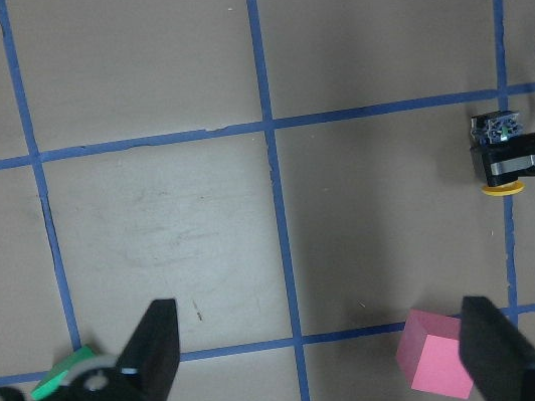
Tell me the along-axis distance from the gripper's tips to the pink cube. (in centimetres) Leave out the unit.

27.2

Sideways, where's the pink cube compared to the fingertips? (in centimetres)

right: 12.7

